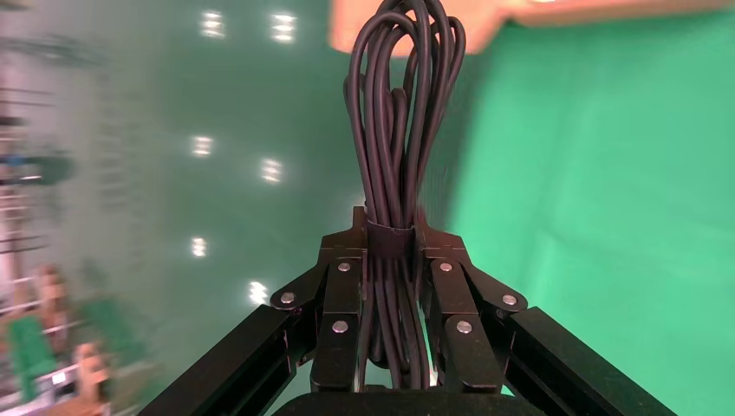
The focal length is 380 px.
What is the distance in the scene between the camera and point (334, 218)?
593 mm

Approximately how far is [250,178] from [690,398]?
0.680 metres

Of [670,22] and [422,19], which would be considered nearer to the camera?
[422,19]

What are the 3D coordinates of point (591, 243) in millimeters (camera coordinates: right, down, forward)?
(233, 32, 391)

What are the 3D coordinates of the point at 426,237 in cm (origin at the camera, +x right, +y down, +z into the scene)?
(2.2, 1.0, 14.4)

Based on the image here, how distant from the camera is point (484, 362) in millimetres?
83

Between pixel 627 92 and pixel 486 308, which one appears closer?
pixel 486 308

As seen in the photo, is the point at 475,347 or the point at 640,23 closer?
the point at 475,347

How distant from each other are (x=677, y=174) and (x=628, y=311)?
0.464 ft

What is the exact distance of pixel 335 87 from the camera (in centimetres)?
54.9

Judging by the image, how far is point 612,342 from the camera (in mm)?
391

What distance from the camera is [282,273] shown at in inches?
27.22

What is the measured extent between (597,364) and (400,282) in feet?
0.253

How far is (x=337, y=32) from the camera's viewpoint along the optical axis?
529 millimetres

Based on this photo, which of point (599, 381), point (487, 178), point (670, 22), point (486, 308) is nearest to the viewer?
point (599, 381)

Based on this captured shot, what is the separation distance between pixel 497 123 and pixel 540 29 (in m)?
0.103

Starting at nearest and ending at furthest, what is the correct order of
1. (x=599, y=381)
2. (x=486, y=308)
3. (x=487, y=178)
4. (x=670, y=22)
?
(x=599, y=381) < (x=486, y=308) < (x=670, y=22) < (x=487, y=178)

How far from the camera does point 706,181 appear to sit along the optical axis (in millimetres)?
332

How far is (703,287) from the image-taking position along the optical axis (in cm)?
34.3

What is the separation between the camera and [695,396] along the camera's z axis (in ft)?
1.166

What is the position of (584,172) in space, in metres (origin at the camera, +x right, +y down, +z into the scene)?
(0.222, -0.041, 0.385)

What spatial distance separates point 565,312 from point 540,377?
0.371m

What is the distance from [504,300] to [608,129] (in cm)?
34.3
